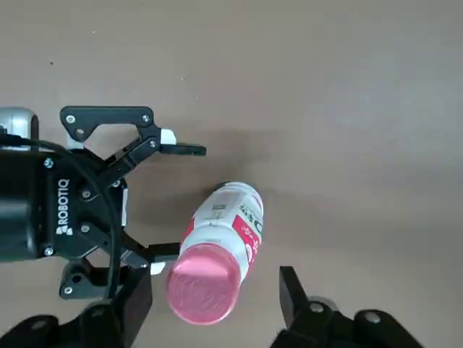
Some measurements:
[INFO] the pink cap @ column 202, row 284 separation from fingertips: 1.3cm
